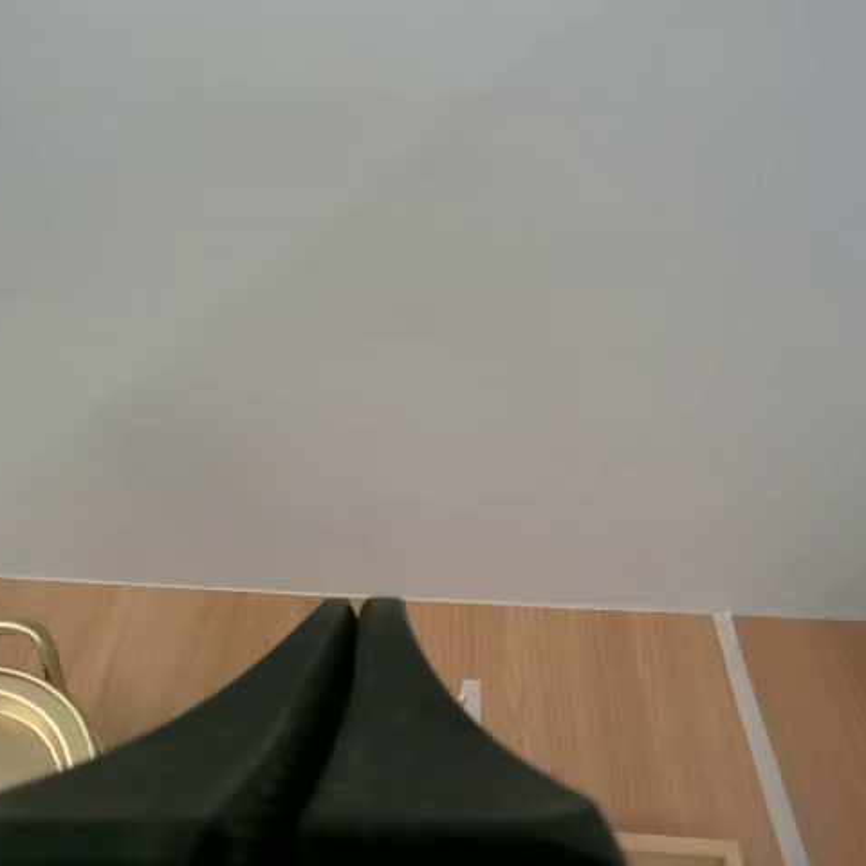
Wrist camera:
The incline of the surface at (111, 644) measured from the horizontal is 0°.
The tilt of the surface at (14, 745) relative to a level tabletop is 6°.
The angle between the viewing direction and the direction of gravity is 52°.
